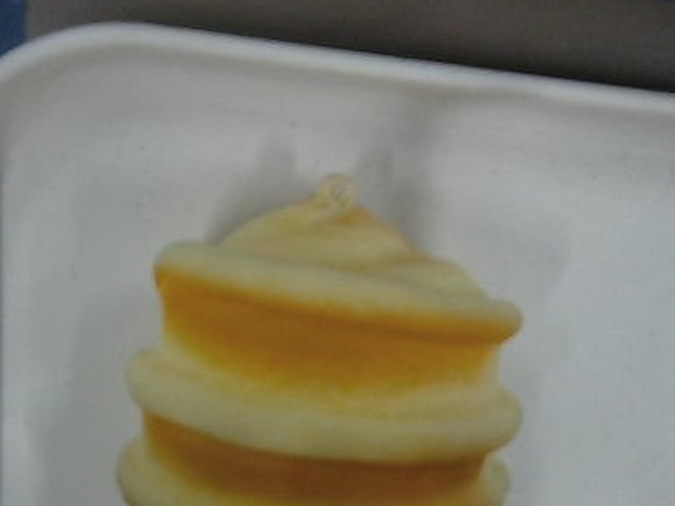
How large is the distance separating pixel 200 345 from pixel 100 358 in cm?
4.2

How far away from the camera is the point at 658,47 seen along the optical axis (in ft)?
0.47

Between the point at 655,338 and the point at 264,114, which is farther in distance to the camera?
the point at 655,338

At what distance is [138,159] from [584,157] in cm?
7.8

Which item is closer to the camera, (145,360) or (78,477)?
(145,360)

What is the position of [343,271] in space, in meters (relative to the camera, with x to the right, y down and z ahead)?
(0.001, 0.003, 0.112)

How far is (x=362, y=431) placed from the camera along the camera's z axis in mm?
109

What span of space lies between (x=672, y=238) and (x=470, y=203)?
0.04m

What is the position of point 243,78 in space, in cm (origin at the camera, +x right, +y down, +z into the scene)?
(-1.5, -2.9, 13.3)

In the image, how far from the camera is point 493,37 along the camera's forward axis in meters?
0.14

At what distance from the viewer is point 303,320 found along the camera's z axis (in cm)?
10.7

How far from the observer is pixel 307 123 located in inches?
5.42

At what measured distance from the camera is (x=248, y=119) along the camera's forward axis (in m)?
0.14

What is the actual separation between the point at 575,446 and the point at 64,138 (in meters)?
0.11

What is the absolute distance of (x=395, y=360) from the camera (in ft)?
0.36

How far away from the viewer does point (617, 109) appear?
134 mm

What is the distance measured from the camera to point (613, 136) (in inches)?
5.71

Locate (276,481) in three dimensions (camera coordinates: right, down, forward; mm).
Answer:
(-8, 31, 107)

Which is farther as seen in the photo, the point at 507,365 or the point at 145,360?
the point at 507,365

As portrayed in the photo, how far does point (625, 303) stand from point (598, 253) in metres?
0.01

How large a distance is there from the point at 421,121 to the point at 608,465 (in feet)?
0.27
